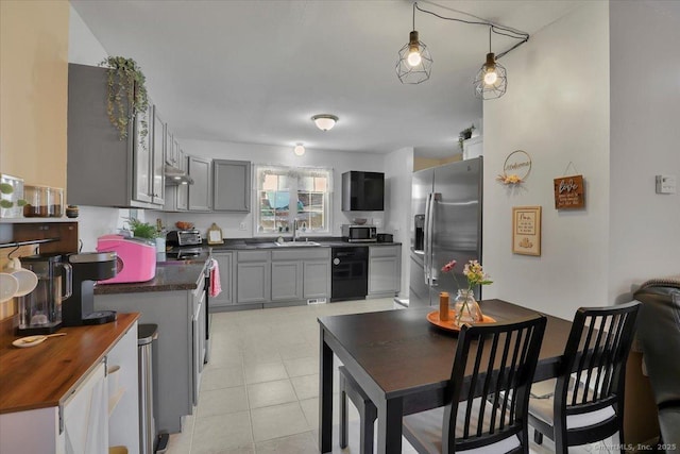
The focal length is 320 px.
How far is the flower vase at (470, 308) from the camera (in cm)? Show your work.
Opposite edges: (460, 289), (460, 326)
Real span ≈ 18.4 cm
Span in the image = 326 - 289 = 37 px
Distance = focal length · real span / span in the image = 320 · 18.4 / 37 = 159.1 cm
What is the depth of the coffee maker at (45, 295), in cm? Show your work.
Opposite edges: (44, 254), (44, 333)
Real span ≈ 33.1 cm
Span in the image = 333 - 254 = 79 px
Distance = focal length · real span / span in the image = 320 · 33.1 / 79 = 134.1 cm
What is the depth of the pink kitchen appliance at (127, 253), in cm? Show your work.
Opposite edges: (95, 249), (156, 249)
Real span ≈ 37.2 cm
Span in the image = 156 - 95 = 61 px
Distance = focal length · real span / span in the image = 320 · 37.2 / 61 = 195.1 cm
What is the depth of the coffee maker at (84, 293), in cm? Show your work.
Opposite edges: (92, 251), (92, 324)
Real span ≈ 32.7 cm
Span in the image = 324 - 251 = 73 px
Distance = focal length · real span / span in the image = 320 · 32.7 / 73 = 143.3 cm
